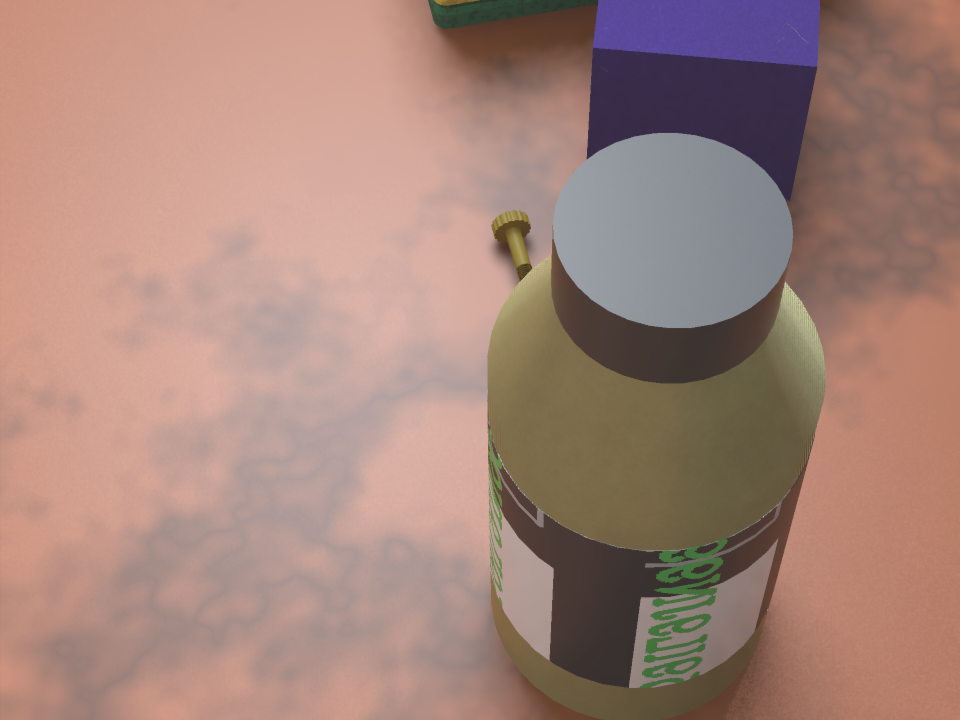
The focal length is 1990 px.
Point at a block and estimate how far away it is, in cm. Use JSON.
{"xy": [707, 75], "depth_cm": 35.5}
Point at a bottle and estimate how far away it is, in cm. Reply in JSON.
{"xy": [649, 430], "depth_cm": 25.8}
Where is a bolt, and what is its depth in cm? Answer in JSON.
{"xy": [513, 235], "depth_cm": 37.3}
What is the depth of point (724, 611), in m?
0.298
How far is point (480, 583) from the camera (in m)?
0.341
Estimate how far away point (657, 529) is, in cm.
26.8
